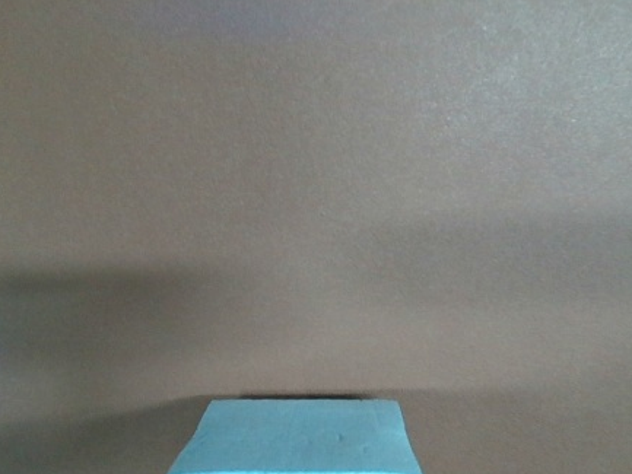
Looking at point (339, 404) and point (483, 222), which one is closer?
point (339, 404)

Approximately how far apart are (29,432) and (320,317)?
0.109 meters

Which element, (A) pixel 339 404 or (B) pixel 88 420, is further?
(B) pixel 88 420

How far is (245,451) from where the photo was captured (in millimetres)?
132

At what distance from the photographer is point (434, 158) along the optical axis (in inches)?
7.33

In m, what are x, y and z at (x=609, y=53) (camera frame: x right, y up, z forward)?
(0.095, 0.059, 0.183)

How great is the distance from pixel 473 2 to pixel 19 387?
19.7cm

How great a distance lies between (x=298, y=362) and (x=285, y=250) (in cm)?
3.9

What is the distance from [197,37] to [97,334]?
0.103 m

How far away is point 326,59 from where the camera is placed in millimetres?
184

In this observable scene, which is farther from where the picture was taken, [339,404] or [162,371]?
[162,371]

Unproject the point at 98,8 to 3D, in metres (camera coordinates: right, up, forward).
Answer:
(-0.068, 0.071, 0.184)

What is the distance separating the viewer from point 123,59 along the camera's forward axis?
185 mm

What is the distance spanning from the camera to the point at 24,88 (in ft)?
0.608

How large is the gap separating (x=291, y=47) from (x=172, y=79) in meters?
0.039

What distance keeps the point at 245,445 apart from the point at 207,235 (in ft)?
0.252

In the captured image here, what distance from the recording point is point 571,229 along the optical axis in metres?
0.188

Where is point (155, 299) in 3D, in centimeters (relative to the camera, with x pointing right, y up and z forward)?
(-5.4, -2.1, 19.1)

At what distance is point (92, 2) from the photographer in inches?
7.22

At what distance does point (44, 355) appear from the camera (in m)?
0.193

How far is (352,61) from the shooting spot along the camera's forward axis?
0.604 feet
